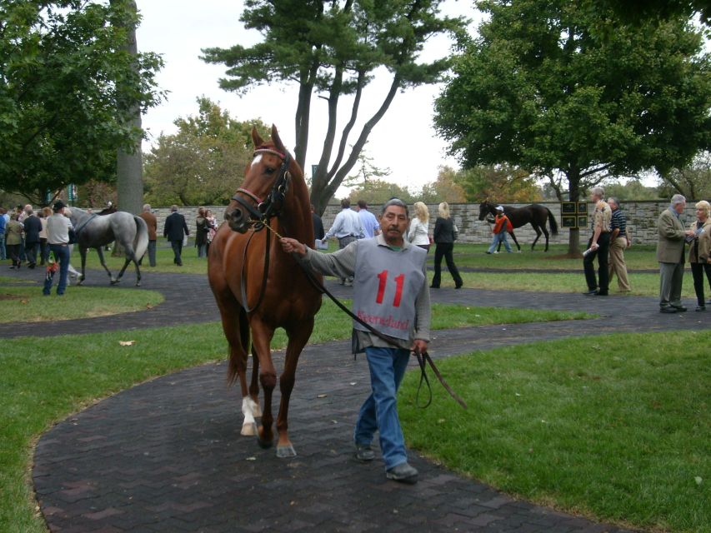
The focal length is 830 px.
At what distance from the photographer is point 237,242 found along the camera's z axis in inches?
268

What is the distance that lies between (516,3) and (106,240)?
56.7ft

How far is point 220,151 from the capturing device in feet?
202

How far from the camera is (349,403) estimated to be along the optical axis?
7.57m

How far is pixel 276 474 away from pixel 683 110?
26.8 m

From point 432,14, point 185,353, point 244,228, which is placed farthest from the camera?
point 432,14

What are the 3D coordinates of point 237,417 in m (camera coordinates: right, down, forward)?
(-1.02, 1.31, 7.14)

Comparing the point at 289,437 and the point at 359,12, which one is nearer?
the point at 289,437

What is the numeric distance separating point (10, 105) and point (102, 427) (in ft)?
29.3

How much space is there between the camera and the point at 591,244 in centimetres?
1594

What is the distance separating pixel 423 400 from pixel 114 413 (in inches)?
109

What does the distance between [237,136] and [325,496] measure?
69.2 meters

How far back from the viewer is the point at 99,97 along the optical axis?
16.1 metres

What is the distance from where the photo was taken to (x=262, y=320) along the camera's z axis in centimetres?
605

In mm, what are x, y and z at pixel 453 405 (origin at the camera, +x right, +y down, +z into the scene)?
(846, 1200, 7094)

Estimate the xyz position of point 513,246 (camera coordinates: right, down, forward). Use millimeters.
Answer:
(7291, -945, 38188)

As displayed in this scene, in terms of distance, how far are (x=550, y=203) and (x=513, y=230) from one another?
7.07 ft

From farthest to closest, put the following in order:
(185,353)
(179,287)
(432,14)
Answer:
(432,14), (179,287), (185,353)

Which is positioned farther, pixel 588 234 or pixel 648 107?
pixel 588 234

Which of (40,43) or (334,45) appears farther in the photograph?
(334,45)

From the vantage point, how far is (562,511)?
4.79m

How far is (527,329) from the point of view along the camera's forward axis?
1213cm

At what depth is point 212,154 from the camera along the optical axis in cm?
5919
